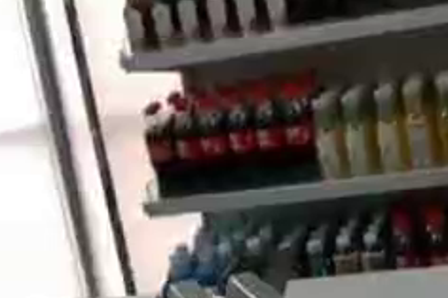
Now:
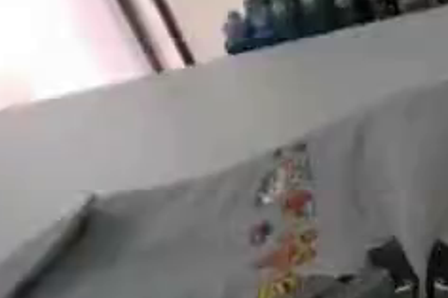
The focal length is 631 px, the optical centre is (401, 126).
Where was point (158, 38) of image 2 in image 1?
[105, 263]
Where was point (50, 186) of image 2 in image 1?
out of view
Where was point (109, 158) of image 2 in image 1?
out of view
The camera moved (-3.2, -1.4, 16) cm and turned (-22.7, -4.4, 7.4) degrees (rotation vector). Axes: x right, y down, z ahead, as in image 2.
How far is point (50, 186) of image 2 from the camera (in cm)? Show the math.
In image 1: out of view, so can't triangulate
Estimated depth ≈ 48.9 cm
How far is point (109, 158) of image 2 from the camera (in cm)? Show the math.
In image 1: out of view, so can't triangulate
Estimated depth ≈ 50.0 cm
